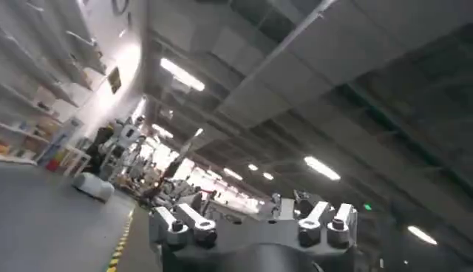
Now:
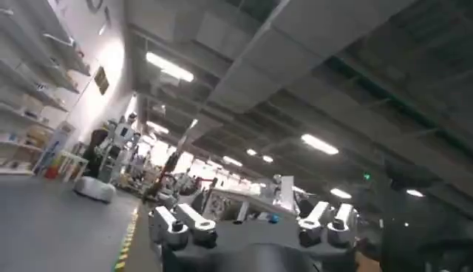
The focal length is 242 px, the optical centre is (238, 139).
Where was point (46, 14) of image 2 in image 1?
[74, 14]
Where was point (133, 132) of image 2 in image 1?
[138, 134]
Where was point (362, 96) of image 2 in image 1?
[369, 126]
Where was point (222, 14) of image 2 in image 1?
[240, 31]
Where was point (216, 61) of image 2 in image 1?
[228, 75]
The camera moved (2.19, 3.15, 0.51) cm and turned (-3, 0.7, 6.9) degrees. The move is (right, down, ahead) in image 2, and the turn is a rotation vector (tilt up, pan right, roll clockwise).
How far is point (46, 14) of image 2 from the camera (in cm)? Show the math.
In image 1: (74, 14)
Lens distortion: small
Without the rotation = (74, 14) rotated by (3, -0.7, -6.9) degrees = (50, 18)
Disparity in x = 50 − 46 = 4 px, too small to triangulate
Depth by eye ≈ 200.1 cm
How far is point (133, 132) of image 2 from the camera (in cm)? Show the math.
In image 1: (138, 134)
Lens distortion: small
Without the rotation = (138, 134) rotated by (3, -0.7, -6.9) degrees = (134, 134)
Disparity in y = 134 − 132 = 2 px, too small to triangulate
Depth by eye ≈ 368.1 cm
